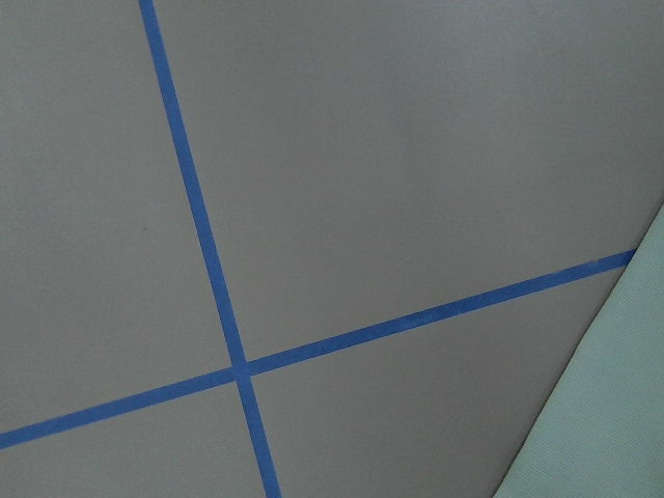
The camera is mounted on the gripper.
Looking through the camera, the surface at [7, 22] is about 0.35 m away.
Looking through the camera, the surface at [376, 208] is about 0.35 m away.
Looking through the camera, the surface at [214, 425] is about 0.33 m away.
